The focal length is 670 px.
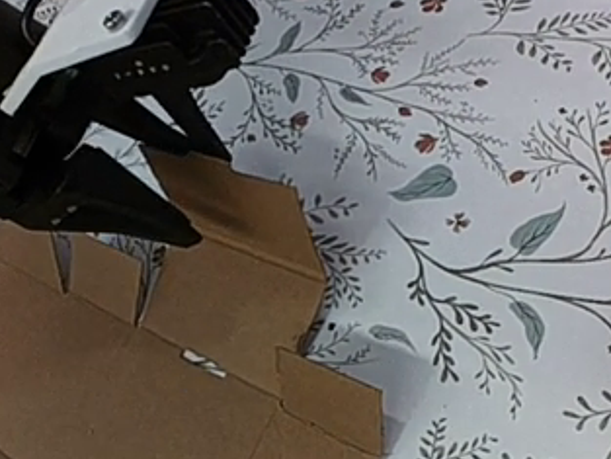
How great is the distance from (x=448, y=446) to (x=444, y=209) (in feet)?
0.376

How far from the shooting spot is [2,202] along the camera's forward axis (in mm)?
253

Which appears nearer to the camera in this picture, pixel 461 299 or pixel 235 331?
pixel 461 299

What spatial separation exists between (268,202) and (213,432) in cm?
11.7

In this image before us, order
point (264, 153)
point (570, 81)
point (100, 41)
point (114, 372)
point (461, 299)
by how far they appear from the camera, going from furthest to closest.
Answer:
point (264, 153), point (114, 372), point (570, 81), point (461, 299), point (100, 41)

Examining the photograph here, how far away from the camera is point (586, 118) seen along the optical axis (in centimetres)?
31.7

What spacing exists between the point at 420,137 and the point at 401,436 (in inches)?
6.07

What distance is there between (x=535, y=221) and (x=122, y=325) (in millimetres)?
229

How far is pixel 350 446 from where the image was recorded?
0.937 ft

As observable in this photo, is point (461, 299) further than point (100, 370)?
No

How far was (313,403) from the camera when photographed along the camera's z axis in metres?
0.290

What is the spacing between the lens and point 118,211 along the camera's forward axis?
270 millimetres

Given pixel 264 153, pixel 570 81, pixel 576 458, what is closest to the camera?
pixel 576 458

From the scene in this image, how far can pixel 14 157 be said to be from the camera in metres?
0.232

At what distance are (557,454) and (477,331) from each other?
0.218ft

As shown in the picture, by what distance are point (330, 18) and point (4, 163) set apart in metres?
0.245

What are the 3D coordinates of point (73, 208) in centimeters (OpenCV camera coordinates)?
(-9.5, -1.0, 26.2)

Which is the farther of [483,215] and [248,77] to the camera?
[248,77]

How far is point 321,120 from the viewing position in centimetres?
37.6

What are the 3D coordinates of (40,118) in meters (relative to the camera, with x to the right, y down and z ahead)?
(-0.100, -0.044, 0.237)

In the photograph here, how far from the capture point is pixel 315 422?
0.297 meters

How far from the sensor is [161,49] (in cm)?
19.6

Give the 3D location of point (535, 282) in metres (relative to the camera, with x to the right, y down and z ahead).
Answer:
(0.105, 0.023, 0.292)
